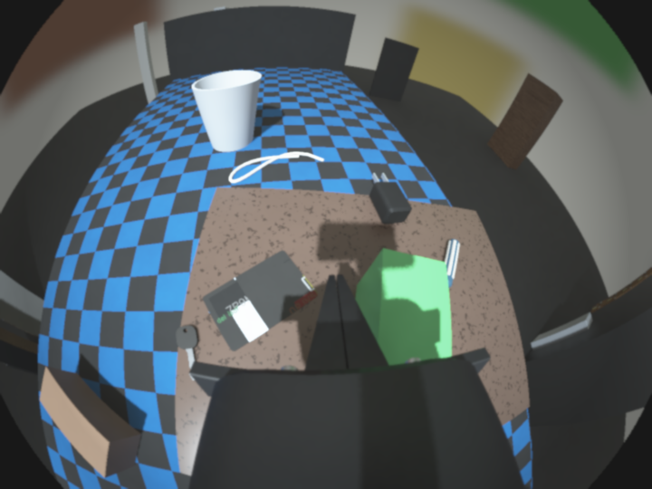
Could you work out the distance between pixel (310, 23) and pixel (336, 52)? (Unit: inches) 5.6
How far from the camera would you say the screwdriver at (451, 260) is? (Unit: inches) 8.2
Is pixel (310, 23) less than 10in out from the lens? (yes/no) No
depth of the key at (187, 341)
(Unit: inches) 5.5
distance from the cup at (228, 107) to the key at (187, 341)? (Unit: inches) 9.8
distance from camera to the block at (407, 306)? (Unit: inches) 4.8
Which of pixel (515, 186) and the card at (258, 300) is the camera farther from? pixel (515, 186)
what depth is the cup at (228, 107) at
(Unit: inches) 8.3
